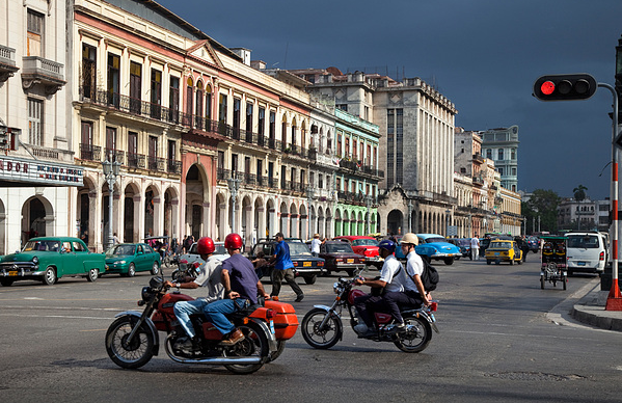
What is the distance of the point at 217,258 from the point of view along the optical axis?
10345mm

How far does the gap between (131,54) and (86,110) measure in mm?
6415

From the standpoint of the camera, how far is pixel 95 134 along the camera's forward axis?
154ft

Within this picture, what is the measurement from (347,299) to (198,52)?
4819 cm

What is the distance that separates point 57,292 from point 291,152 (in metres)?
49.3

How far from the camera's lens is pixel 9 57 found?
3867cm

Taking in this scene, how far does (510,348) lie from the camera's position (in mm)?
13213

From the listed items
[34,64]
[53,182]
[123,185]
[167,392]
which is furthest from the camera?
[123,185]

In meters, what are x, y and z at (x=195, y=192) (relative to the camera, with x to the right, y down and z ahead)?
(-8.23, -0.63, 59.55)

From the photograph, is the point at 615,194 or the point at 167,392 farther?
the point at 615,194

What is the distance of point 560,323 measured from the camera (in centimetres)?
1817

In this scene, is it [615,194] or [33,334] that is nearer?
[33,334]

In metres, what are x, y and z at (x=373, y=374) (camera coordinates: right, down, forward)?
(0.77, 2.14, 10.32)

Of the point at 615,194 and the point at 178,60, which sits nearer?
the point at 615,194

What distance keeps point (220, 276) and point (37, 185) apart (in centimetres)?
2448

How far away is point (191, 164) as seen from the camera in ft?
189

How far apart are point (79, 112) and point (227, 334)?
37833mm

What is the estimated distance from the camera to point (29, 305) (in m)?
20.1

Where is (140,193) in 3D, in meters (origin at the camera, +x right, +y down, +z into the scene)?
(-10.37, -0.47, 50.79)

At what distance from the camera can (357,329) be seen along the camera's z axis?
40.9 feet

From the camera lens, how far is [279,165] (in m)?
72.0

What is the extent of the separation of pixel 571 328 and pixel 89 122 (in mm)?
35073

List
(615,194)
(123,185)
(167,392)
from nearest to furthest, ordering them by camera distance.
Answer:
(167,392)
(615,194)
(123,185)
